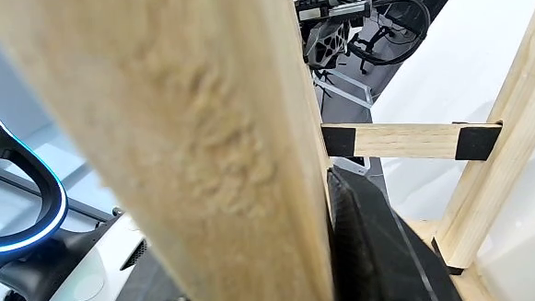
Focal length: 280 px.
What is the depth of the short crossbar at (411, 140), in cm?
23.1
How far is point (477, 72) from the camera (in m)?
0.375
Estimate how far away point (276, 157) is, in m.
0.055
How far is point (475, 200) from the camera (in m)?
0.220
